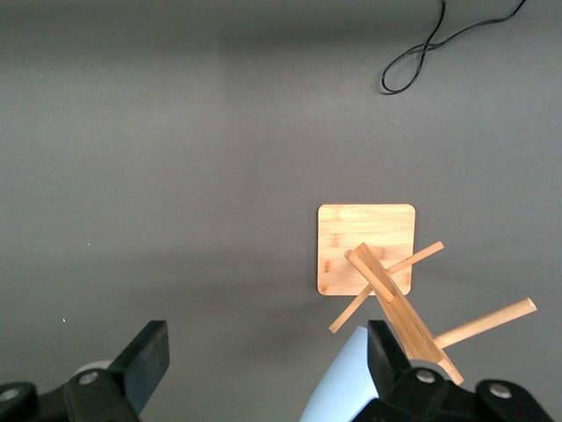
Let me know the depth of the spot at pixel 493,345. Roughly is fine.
The spot at pixel 493,345 is at a depth of 61 centimeters.

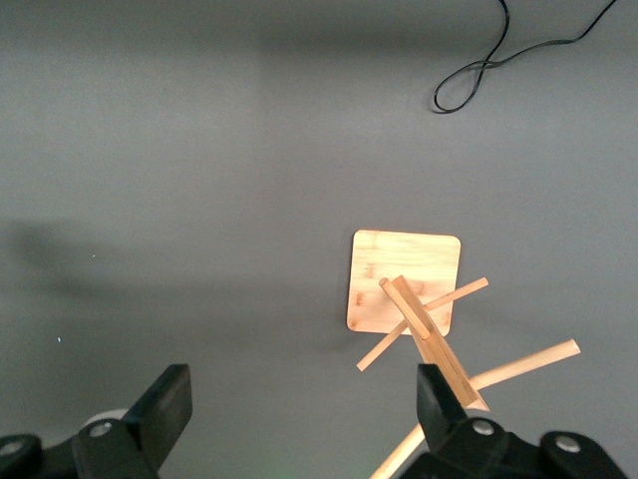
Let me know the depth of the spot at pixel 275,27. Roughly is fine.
The spot at pixel 275,27 is at a depth of 54 centimeters.

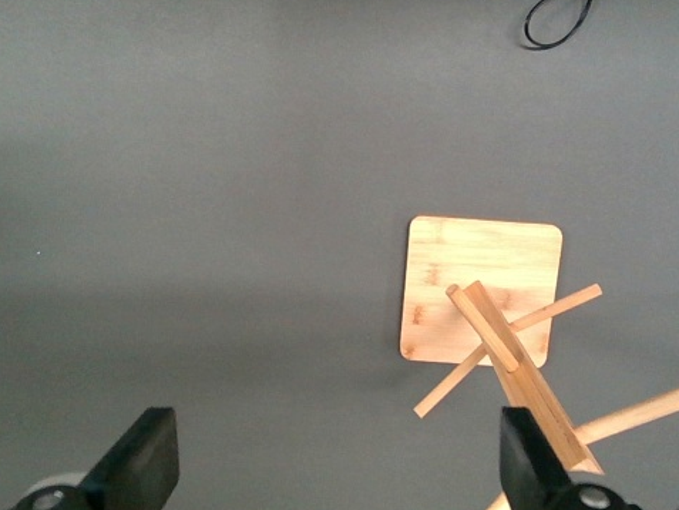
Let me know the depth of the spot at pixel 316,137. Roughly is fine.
The spot at pixel 316,137 is at a depth of 57 centimeters.

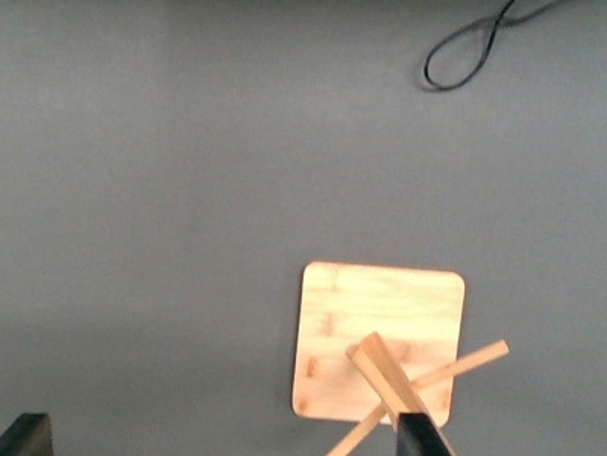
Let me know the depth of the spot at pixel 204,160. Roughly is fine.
The spot at pixel 204,160 is at a depth of 58 centimeters.

